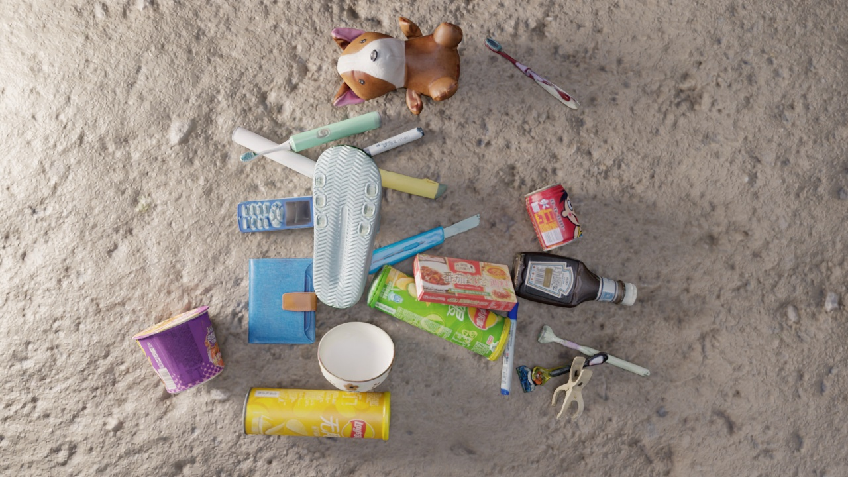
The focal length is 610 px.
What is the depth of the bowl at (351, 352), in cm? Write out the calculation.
Edge pixels: (317, 356), (394, 356)
Real size across the line of sight ≈ 11.6 cm
Size in pixels = 394 − 317 = 77 px
Depth = focal length × real size ÷ size in pixels = 610 × 11.6 ÷ 77 = 91.9 cm
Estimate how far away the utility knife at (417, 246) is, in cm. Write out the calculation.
Edge pixels: (371, 263), (480, 215)
Real size across the line of sight ≈ 18.6 cm
Size in pixels = √((480 − 371)² + (263 − 215)²) = 119 px
Depth = focal length × real size ÷ size in pixels = 610 × 18.6 ÷ 119 = 95.3 cm
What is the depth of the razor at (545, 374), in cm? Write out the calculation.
Edge pixels: (521, 386), (605, 352)
Real size across the line of sight ≈ 14.2 cm
Size in pixels = √((605 − 521)² + (386 − 352)²) = 91 px
Depth = focal length × real size ÷ size in pixels = 610 × 14.2 ÷ 91 = 95.2 cm
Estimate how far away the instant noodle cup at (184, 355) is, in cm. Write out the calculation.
Edge pixels: (133, 339), (208, 306)
Real size across the line of sight ≈ 11.9 cm
Size in pixels = √((208 − 133)² + (339 − 306)²) = 82 px
Depth = focal length × real size ÷ size in pixels = 610 × 11.9 ÷ 82 = 88.5 cm
